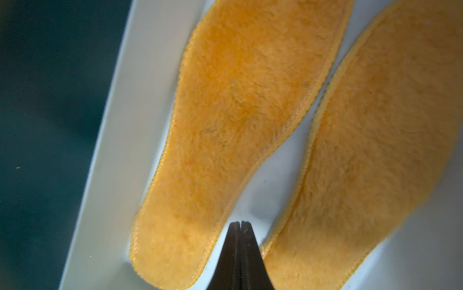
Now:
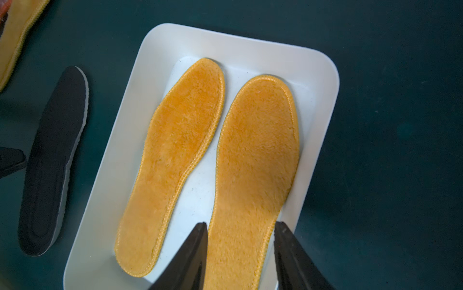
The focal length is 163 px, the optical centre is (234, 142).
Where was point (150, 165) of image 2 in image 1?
[189, 139]
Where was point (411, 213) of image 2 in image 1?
out of view
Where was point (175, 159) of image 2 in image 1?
[240, 132]
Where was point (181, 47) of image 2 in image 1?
out of view
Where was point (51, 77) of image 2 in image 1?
out of view
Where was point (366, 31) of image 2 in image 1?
out of view
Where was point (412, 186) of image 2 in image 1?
out of view
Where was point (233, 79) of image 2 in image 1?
out of view
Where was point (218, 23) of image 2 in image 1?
out of view
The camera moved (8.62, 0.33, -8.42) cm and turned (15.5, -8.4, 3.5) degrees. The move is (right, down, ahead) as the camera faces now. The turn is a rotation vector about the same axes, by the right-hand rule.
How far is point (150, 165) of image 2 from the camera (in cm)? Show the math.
Match in image 1: (189, 139)
Lens distortion: small
Corrected for the turn = (189, 139) rotated by (-15.5, 8.4, -3.5) degrees = (214, 186)
Parallax in x = 214 - 150 = 64 px
Pixels from centre = 214 - 234 = -20 px
Depth = (focal length * move right - pixels from centre * move ahead) / parallax = (163 * 8.62 - (-20) * (-8.42)) / 64 = (1405.06 - 168.4) / 64 = 1236.66 / 64 = 19.3 cm
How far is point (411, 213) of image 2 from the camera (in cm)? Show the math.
Match in image 1: out of view, so can't triangulate
Depth ~ 13.6 cm
